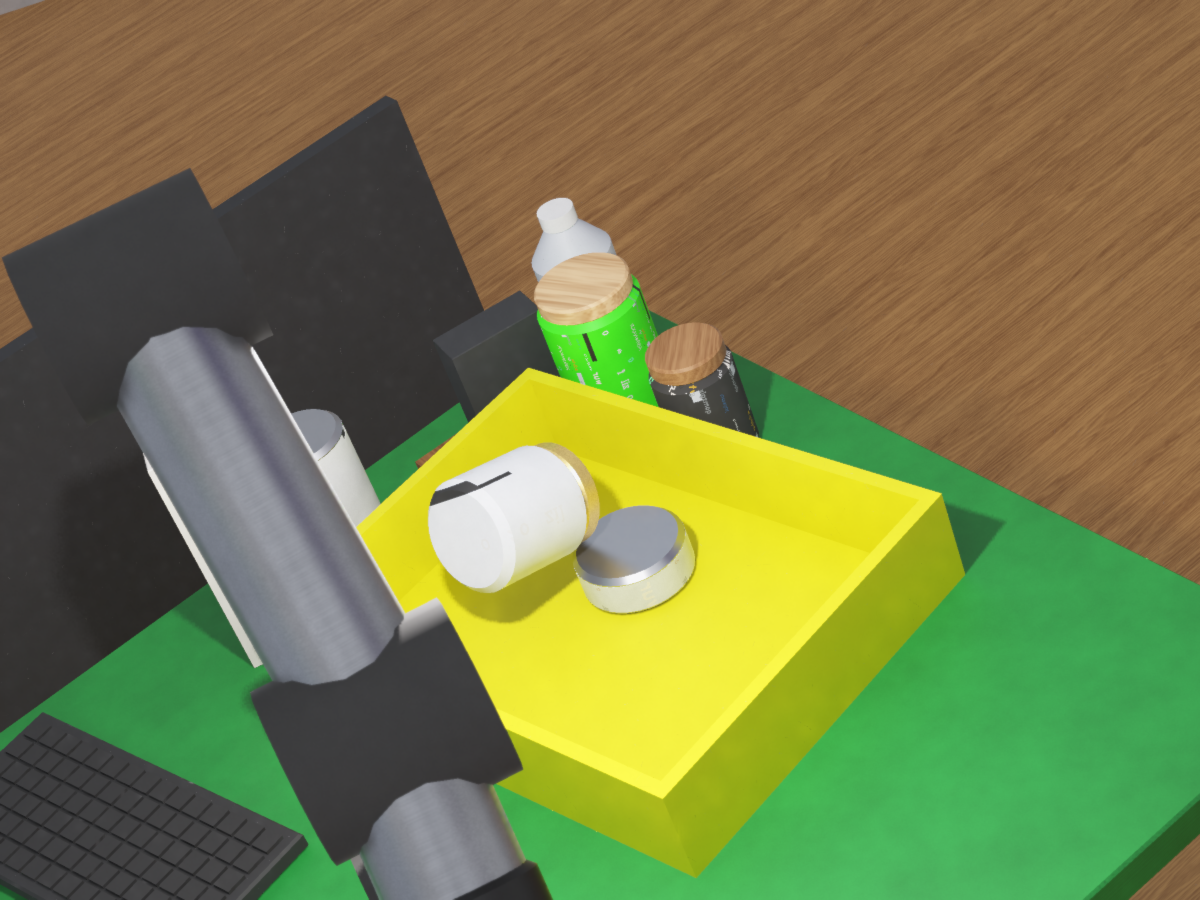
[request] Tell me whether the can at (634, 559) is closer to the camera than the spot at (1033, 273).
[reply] yes
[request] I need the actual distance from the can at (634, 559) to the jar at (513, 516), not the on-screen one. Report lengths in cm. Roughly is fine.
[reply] 11 cm
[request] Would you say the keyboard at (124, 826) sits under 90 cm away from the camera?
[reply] no
